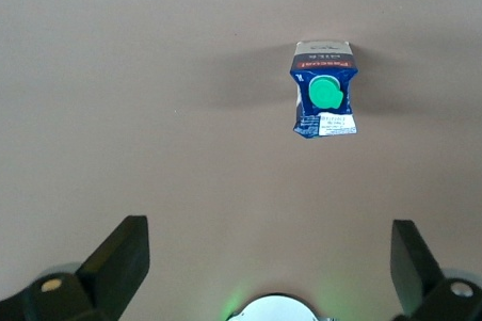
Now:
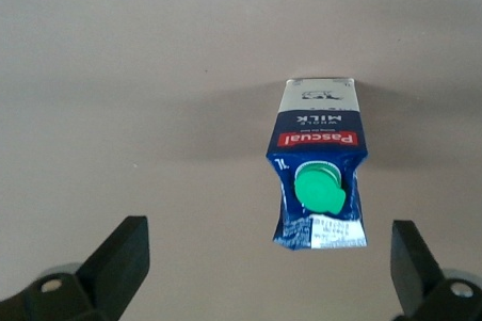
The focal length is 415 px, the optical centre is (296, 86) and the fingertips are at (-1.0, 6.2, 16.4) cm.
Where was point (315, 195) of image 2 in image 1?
[322, 96]
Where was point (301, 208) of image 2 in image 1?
[313, 108]
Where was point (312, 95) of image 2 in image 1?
[318, 47]
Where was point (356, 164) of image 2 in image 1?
[350, 78]
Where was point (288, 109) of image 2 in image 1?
[301, 53]
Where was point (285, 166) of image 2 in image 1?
[302, 79]
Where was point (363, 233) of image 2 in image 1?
[354, 123]
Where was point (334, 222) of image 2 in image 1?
[335, 117]
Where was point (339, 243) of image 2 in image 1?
[338, 131]
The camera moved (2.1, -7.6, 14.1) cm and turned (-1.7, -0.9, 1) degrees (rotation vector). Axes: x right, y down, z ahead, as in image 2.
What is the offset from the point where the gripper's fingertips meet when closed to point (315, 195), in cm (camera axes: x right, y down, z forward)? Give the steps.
Match in image 1: (322, 96)
Lens distortion: small
With the camera's turn undone = (322, 96) rotated by (1.7, 0.9, -1) degrees = (329, 83)
Disparity in y = 83 - 195 = -112 px
Pixels from centre = 83 - 86 = -3 px
Depth = (focal length × move down - pixels from centre × move ahead) / disparity = (415 × (-7.6) - (-3) × 14.1) / (-112) = (-3154 - (-42.3)) / (-112) = -3111.7 / (-112) = 27.8 cm
Right of the camera = (x - centre x) × depth / focal length = (315 - 296) × 27.8 / 415 = 1.3 cm
Down from the camera = (y - centre y) × depth / focal length = (195 - 86) × 27.8 / 415 = 7.3 cm
From the fingertips = (right, down, depth) - fingertips = (1.3, 7.3, 27.8) - (-1.0, 6.2, 16.4) = (2.3, 1.1, 11.4) cm
Is that point where the fingertips would close? no
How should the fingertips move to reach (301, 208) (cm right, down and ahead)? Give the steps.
Match in image 1: (313, 108)
Lens distortion: small
With the camera's turn undone = (313, 108) rotated by (1.7, 0.9, -1) degrees = (320, 95)
Disparity in y = 95 - 208 = -113 px
Pixels from centre = 95 - 86 = 9 px
Depth = (focal length × move down - pixels from centre × move ahead) / disparity = (415 × (-7.6) - 9 × 14.1) / (-113) = (-3154 - 126.9) / (-113) = -3280.9 / (-113) = 29.0 cm
Right of the camera = (x - centre x) × depth / focal length = (301 - 296) × 29.0 / 415 = 0.3 cm
Down from the camera = (y - centre y) × depth / focal length = (208 - 86) × 29.0 / 415 = 8.5 cm
From the fingertips = (right, down, depth) - fingertips = (0.3, 8.5, 29.0) - (-1.0, 6.2, 16.4) = (1.3, 2.3, 12.6) cm
Is that point where the fingertips would close? no
